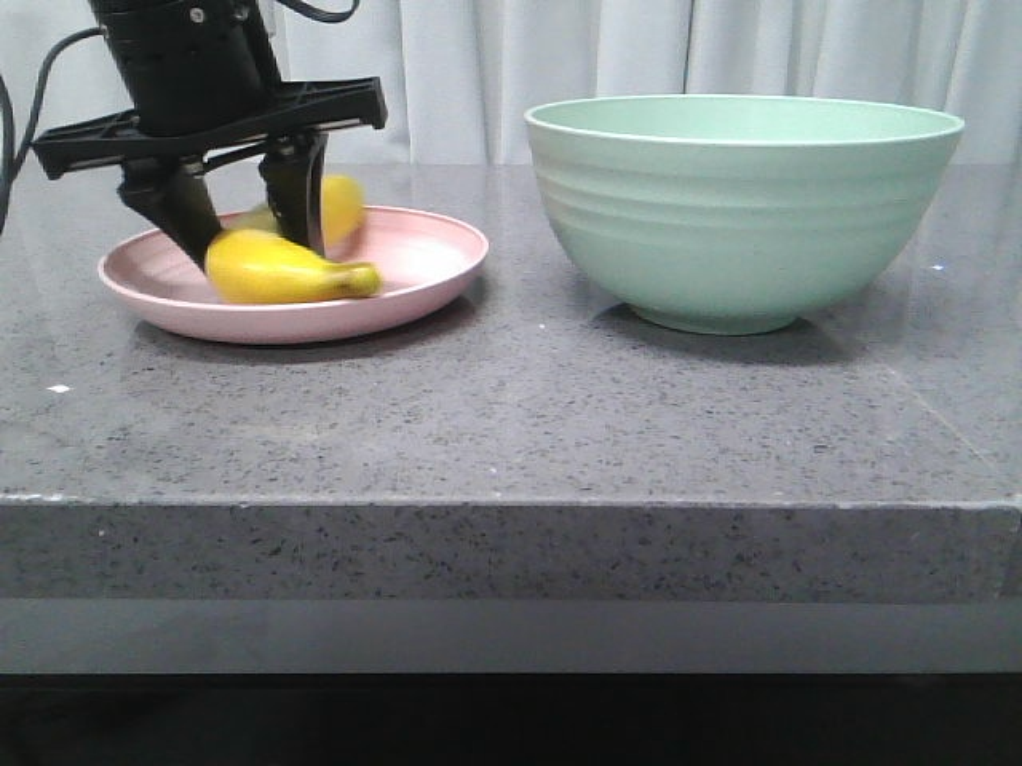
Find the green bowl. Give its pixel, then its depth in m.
(695, 214), 0.307 m
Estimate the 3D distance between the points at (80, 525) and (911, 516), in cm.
26.6
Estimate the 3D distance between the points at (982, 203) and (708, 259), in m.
0.69
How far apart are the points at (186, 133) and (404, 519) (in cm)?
20.9
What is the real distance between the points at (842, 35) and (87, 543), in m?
0.80
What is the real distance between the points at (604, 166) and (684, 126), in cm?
17.8
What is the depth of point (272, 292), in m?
0.34
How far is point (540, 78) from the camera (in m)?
0.80
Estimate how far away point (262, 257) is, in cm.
34.5
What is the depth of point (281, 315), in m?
0.33
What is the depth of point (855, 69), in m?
0.79
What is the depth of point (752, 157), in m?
0.29
